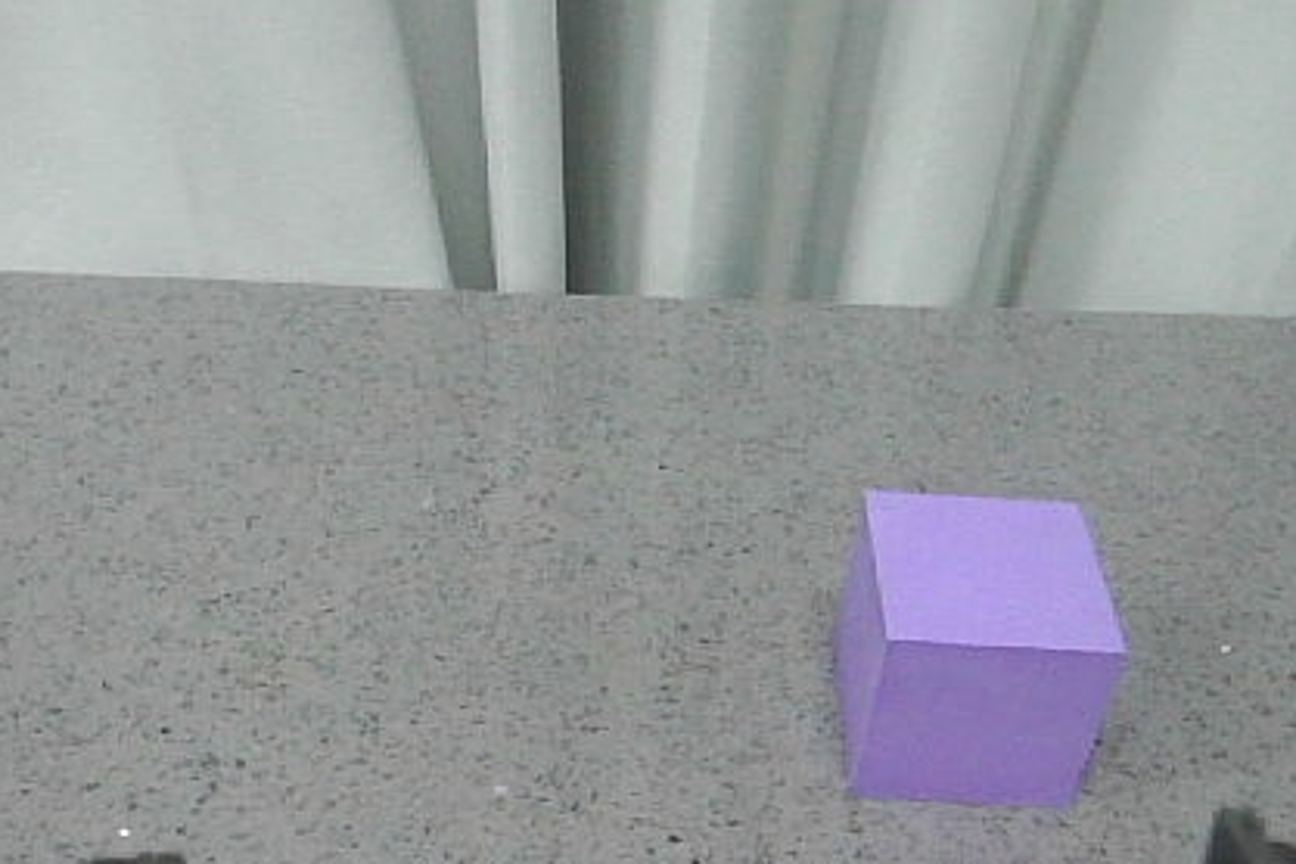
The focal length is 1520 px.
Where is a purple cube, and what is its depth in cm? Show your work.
Pixel: (977, 632)
Opposite edges: (973, 799), (990, 498)
Span in pixels = √((990 - 973)² + (799 - 498)²) = 301 px
Actual span ≈ 8.2 cm
Distance = focal length × actual span / span in pixels = 1520 × 8.2 / 301 = 41.4 cm
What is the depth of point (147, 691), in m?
0.426
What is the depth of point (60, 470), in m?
0.494
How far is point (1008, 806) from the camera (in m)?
0.415
